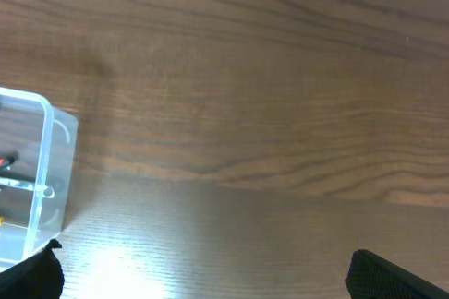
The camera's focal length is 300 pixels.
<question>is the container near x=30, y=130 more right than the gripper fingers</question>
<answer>no</answer>
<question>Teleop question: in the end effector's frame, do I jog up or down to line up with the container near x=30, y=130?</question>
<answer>down</answer>
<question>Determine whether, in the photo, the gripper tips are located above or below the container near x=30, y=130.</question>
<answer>below</answer>
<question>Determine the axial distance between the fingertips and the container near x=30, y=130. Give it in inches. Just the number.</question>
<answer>12.1</answer>
